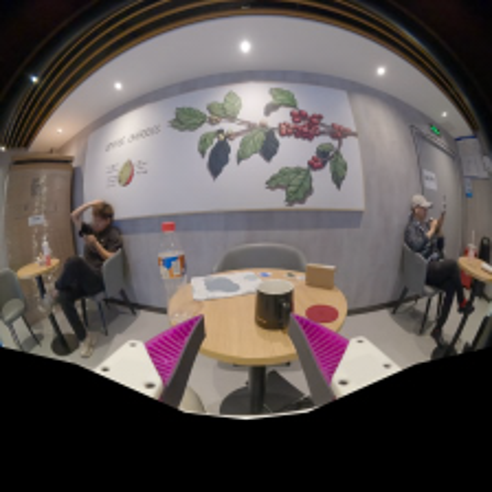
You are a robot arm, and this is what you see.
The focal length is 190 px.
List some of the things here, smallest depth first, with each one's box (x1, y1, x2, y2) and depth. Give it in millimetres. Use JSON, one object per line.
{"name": "plastic bottle", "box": [158, 222, 187, 323], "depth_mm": 390}
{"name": "black mug", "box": [255, 279, 294, 329], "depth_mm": 393}
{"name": "red round coaster", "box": [305, 305, 338, 323], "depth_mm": 457}
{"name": "brown cardboard box", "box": [305, 264, 336, 290], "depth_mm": 618}
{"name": "white paper sheet", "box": [191, 272, 264, 301], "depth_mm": 671}
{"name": "gray chair", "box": [81, 248, 136, 336], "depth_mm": 1405}
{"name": "botanical wall picture", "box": [169, 88, 358, 206], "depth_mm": 1406}
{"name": "gray chair", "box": [213, 244, 308, 272], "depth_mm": 1428}

